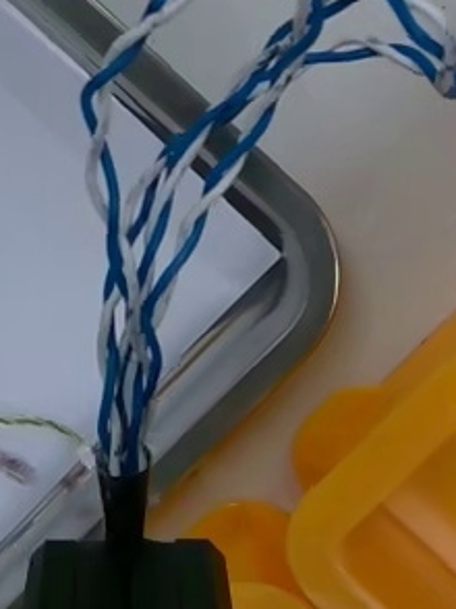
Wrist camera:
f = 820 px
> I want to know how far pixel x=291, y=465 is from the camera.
323 millimetres.
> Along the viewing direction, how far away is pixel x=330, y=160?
292 millimetres.
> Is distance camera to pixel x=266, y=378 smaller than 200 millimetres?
No.
